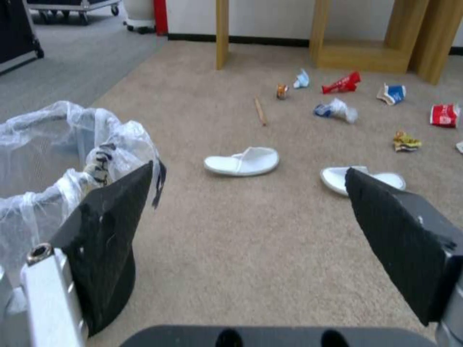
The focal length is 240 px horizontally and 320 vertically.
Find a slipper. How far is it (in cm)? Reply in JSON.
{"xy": [258, 160], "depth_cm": 79.2}
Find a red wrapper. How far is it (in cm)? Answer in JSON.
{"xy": [444, 114], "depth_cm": 102.9}
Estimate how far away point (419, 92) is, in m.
1.306
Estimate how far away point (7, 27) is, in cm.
144.6
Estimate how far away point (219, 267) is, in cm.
54.8
